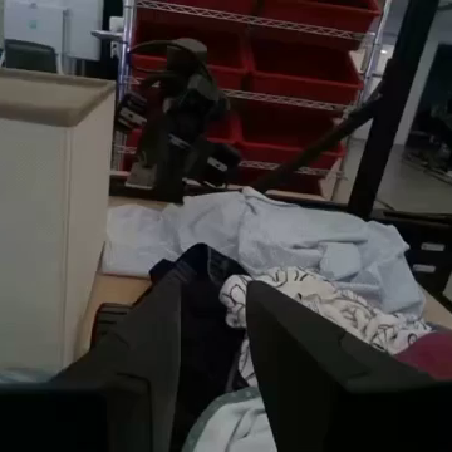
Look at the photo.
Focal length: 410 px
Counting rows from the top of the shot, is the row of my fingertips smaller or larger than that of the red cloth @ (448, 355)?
The row number is smaller for the fingertips.

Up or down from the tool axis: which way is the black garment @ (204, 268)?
The gripper should go down.

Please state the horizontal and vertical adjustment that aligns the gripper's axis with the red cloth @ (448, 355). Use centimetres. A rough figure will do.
Move 17 centimetres right and 12 centimetres down.

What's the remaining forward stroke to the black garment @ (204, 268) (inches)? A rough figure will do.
Looks like 11 inches.

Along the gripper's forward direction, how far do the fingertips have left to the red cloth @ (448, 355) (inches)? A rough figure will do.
Around 5 inches to go.

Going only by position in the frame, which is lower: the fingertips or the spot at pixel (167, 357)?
In the frame, the spot at pixel (167, 357) appears lower than the fingertips.

